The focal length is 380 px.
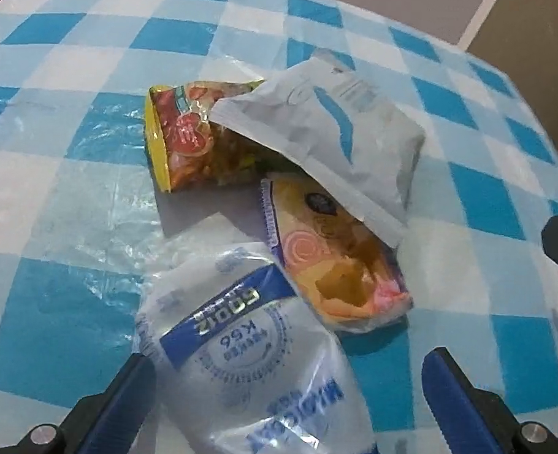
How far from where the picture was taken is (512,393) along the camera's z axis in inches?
5.96

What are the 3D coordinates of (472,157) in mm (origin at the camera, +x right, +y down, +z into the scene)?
(147, -55, 258)

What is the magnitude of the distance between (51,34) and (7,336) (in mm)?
234

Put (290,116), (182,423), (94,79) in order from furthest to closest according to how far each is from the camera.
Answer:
1. (94,79)
2. (290,116)
3. (182,423)

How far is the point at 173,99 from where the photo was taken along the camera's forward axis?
172mm

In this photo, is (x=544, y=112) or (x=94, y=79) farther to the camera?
(x=544, y=112)

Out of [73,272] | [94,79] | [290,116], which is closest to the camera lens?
[73,272]

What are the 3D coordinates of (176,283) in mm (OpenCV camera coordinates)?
(-33, 18, 118)

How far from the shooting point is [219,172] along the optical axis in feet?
0.536

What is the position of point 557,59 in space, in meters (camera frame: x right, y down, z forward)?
(0.950, -0.603, 0.943)

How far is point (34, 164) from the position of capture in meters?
0.159

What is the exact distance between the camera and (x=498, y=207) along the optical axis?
232mm

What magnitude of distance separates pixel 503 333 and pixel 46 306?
0.219 meters

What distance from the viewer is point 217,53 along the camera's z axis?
0.247 metres

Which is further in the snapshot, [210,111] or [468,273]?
[468,273]

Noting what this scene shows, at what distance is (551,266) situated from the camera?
216 mm

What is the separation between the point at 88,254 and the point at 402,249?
5.85 inches

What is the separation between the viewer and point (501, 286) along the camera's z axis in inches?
7.50

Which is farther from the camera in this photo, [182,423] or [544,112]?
[544,112]

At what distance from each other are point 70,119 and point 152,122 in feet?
0.176

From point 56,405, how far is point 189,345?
58 mm

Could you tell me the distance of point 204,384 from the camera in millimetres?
104

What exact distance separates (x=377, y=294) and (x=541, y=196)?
0.221 metres
